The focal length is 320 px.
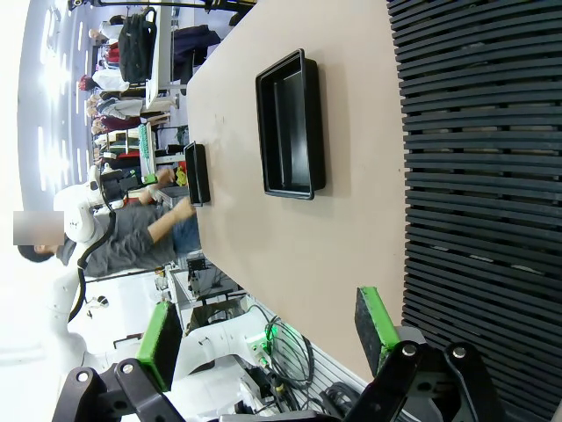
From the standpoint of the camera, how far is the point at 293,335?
85.5 centimetres

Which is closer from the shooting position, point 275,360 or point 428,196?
point 428,196

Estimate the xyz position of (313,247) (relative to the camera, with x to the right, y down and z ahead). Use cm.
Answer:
(4.5, 4.2, 45.5)

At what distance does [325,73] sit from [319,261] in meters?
0.256

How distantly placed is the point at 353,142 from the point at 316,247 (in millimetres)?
165

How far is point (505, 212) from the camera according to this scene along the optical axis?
18.6cm

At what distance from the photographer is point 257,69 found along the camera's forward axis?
20.51 inches

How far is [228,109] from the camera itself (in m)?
0.670

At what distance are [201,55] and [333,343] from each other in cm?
306.6

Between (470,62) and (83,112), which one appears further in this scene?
(83,112)

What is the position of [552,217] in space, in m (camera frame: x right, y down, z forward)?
(0.177, -0.001, 0.154)

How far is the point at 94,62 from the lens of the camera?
5.074 metres

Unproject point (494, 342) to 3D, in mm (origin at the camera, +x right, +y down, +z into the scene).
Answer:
(168, 97, 197)

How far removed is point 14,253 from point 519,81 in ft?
14.535

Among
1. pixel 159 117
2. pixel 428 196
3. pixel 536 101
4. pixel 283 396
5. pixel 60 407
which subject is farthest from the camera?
pixel 159 117

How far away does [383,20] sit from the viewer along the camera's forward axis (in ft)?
0.879

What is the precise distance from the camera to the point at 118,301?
243.4 centimetres

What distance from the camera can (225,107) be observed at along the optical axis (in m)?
0.688

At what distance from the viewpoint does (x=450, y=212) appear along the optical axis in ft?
0.765

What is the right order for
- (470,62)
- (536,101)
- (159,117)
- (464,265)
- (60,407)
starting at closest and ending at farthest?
(60,407), (536,101), (470,62), (464,265), (159,117)

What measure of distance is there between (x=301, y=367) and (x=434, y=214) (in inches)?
29.66

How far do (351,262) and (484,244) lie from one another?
194 mm

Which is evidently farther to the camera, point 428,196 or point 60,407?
point 428,196
